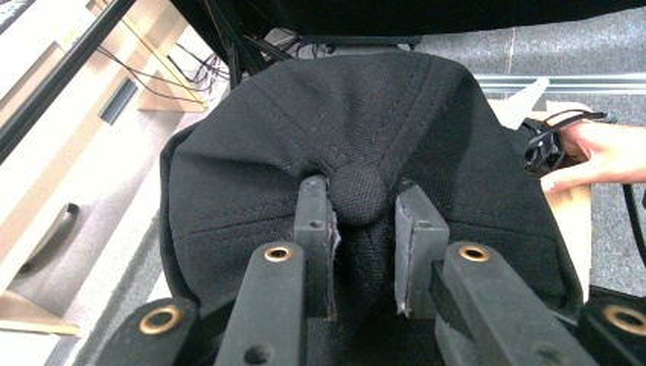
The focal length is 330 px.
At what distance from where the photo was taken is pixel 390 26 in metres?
1.389

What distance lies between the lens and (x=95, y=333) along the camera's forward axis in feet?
4.278

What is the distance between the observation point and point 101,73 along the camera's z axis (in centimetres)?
128.5

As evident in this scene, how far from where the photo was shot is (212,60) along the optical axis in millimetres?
1870

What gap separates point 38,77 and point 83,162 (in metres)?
0.330

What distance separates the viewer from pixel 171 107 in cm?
181.6

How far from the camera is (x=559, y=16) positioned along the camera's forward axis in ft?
3.852

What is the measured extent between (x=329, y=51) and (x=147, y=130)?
109.7cm

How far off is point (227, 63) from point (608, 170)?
1455 millimetres

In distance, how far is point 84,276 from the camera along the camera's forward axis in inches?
57.76

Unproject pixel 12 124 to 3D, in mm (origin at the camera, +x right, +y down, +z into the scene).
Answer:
(-804, -153, 851)

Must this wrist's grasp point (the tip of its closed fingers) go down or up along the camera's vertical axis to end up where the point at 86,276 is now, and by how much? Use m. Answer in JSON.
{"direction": "down", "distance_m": 0.410}

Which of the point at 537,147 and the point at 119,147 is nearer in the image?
the point at 537,147

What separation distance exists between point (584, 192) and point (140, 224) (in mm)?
1598

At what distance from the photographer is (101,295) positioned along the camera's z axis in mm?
1384

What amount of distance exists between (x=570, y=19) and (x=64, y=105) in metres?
1.861

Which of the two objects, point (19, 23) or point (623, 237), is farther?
point (19, 23)

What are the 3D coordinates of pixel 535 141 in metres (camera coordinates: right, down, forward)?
(0.222, -0.044, 0.344)

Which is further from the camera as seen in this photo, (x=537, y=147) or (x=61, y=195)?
(x=61, y=195)

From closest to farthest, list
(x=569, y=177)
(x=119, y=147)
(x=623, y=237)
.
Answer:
(x=569, y=177), (x=623, y=237), (x=119, y=147)

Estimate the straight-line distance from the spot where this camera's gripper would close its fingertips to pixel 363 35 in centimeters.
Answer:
154.5

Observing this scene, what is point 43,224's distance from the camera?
1.229m

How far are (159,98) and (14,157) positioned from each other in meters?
0.791

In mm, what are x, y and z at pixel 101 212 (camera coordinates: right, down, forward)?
(-1107, 147, 1637)

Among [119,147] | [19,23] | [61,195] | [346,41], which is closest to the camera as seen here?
[19,23]

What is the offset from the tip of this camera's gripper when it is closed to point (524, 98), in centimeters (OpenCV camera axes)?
(20.1, -9.6, 22.9)

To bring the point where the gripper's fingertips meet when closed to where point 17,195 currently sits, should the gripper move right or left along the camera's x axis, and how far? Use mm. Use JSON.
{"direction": "left", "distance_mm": 1058}
